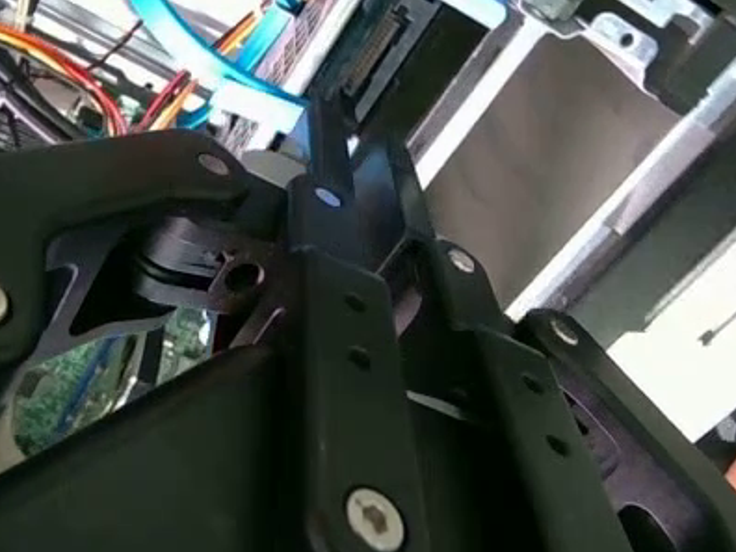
farther one between the spot at pixel (86, 186) and the spot at pixel (647, 144):
spot at pixel (647, 144)
depth at the spot at pixel (361, 298) (centimeters):
9.6
deeper of the spot at pixel (223, 407) and the spot at pixel (51, 84):
spot at pixel (51, 84)
the spot at pixel (473, 538) depth value (centimeters):
8.1
Distance (the spot at pixel (647, 144), the spot at pixel (473, 538)) (centimeters):
12.9
estimated depth of the spot at pixel (383, 320) (centimeters):
9.4
est. distance the spot at pixel (223, 407) to the spot at pixel (383, 320) (centimeters):
2.4
